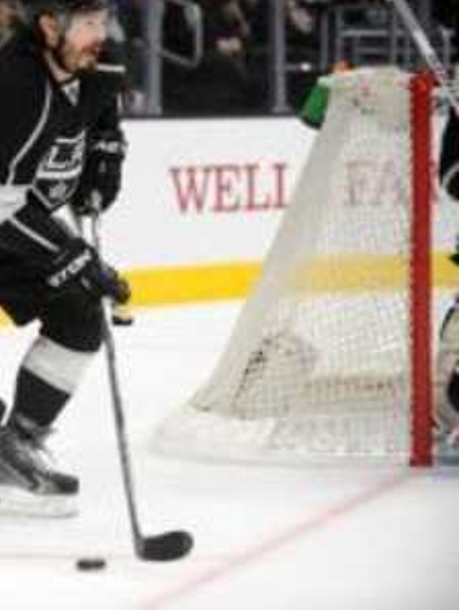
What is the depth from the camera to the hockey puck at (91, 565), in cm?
745.8
